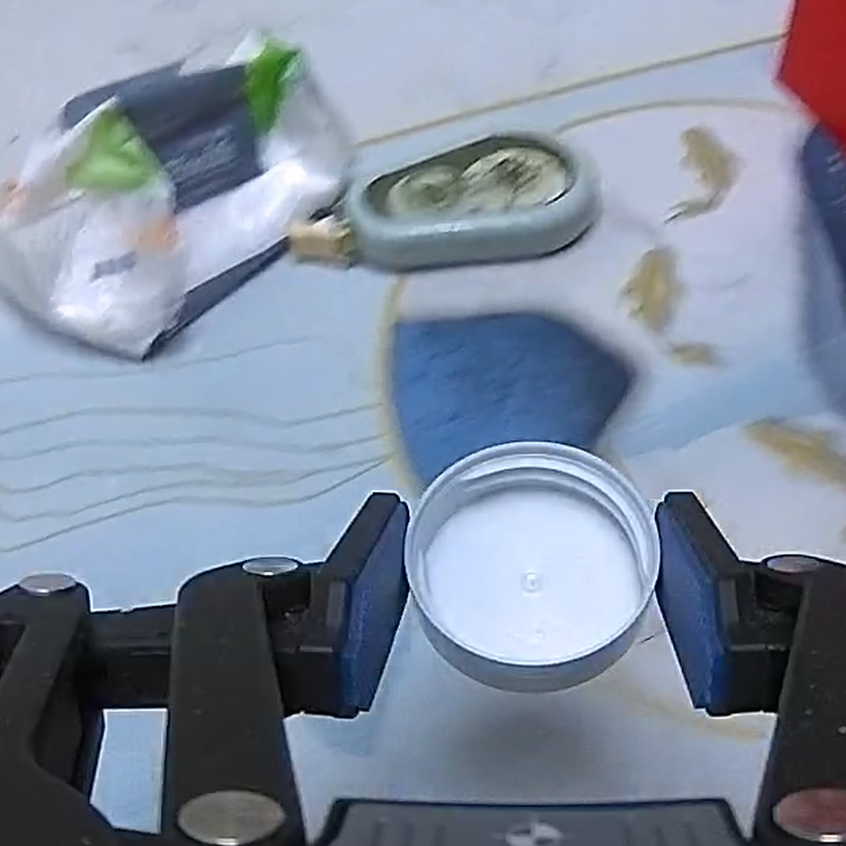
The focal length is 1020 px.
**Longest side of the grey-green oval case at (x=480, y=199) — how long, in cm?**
8 cm.

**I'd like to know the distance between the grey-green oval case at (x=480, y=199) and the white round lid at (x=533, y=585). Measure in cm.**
18 cm.

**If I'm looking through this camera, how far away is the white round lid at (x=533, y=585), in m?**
0.15 m.

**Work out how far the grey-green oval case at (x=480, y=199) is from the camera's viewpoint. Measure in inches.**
13 in.

